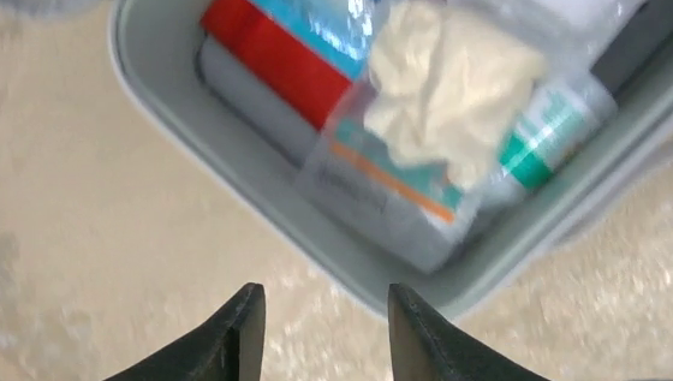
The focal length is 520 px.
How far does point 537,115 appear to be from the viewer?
0.798 ft

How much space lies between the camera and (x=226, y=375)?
8.9 centimetres

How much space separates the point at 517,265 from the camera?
8.70 inches

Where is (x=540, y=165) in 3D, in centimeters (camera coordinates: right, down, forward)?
(9.6, -1.2, 24.9)

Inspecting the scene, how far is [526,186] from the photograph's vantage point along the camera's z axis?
0.255 m

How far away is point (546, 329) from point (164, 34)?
0.273m

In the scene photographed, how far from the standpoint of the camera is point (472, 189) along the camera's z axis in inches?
9.98

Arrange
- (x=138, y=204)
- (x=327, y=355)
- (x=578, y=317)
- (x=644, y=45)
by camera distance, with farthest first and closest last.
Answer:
(x=138, y=204)
(x=327, y=355)
(x=578, y=317)
(x=644, y=45)

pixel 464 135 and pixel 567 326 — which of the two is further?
pixel 567 326

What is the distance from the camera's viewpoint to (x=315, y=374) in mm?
342

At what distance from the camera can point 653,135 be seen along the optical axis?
0.204 m

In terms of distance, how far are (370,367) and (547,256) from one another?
5.11 inches

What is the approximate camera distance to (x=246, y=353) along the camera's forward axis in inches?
4.27

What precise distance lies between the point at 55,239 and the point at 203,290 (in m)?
0.124

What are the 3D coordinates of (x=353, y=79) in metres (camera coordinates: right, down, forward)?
(0.009, -0.059, 0.290)

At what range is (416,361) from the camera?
96 mm

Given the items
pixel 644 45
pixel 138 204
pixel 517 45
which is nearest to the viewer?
pixel 517 45

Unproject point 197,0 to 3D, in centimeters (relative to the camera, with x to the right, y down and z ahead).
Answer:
(-7.8, -10.5, 30.0)

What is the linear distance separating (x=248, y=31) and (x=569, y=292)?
0.236 meters

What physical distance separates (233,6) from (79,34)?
12.6 cm

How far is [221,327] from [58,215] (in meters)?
0.328

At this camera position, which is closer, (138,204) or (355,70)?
(355,70)
